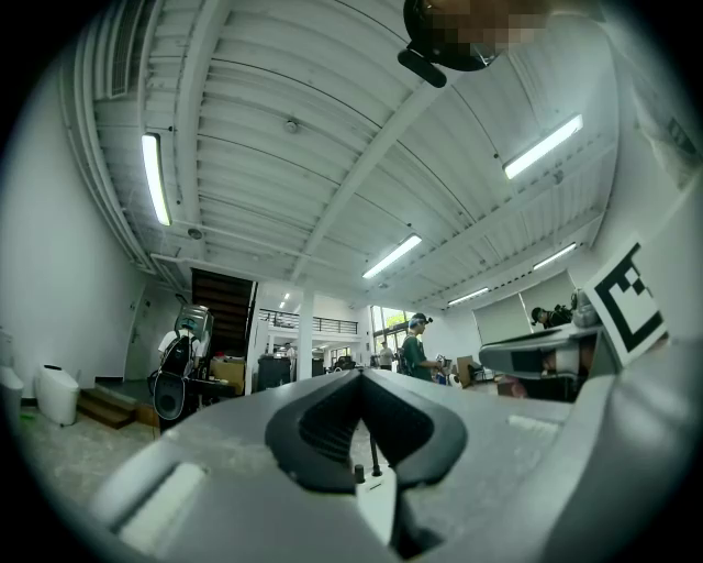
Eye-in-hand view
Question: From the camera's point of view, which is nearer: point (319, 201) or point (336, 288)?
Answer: Point (319, 201)

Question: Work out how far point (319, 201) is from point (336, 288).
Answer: 2.02 meters

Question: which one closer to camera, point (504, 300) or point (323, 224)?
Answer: Point (323, 224)

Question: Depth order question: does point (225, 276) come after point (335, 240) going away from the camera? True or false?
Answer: True

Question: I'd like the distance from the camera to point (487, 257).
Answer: 2.84 meters

